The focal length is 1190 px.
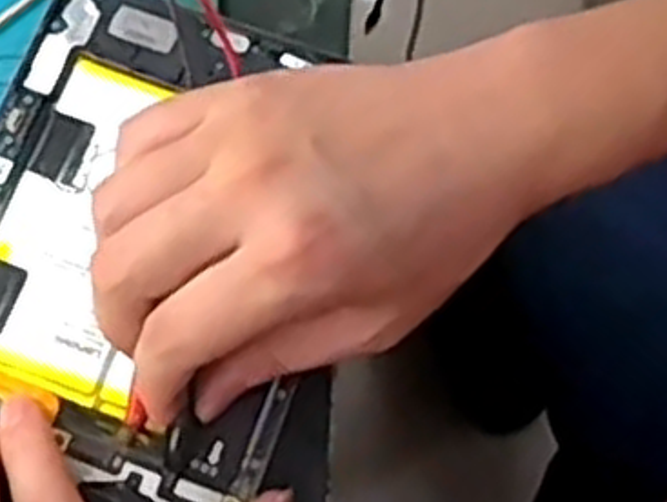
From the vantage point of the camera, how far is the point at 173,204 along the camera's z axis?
12.70 inches

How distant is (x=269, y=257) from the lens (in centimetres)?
31.2

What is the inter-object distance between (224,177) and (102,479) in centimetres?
11.1

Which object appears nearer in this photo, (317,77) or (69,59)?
(317,77)

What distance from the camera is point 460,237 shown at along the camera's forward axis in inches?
13.34

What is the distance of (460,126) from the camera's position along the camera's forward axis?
34.2 cm

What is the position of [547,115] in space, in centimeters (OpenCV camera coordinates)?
(6.2, -3.9, 34.6)

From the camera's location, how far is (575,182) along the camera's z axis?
0.348 m

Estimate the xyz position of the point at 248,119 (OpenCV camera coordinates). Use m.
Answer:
(-0.024, -0.037, 0.329)

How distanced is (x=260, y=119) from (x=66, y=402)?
0.380ft

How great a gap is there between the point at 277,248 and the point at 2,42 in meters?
0.161

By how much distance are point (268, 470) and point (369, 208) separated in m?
0.098

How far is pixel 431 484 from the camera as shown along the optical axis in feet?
3.731

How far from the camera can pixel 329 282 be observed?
31.6 centimetres

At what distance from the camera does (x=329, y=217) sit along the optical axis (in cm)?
31.3

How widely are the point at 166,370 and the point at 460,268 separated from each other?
0.089 metres

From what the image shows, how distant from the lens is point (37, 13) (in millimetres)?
413

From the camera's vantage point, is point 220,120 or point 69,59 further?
point 69,59

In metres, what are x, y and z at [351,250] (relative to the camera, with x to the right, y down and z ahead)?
(0.005, 0.000, 0.317)

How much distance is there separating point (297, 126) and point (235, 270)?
0.143 feet
